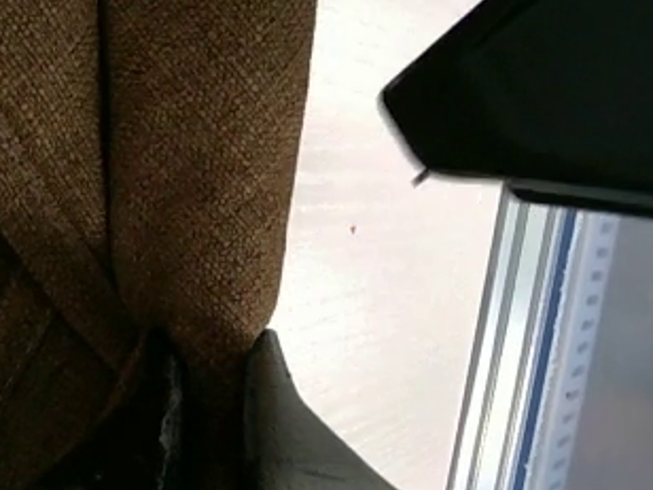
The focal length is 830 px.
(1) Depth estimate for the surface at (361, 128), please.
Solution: Approx. 20 centimetres.
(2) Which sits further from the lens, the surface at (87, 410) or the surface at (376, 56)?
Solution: The surface at (376, 56).
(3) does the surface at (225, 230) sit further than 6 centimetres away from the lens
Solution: Yes.
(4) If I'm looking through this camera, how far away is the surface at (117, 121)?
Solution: Approx. 12 centimetres.
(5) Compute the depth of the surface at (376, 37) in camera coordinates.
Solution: Approx. 20 centimetres.
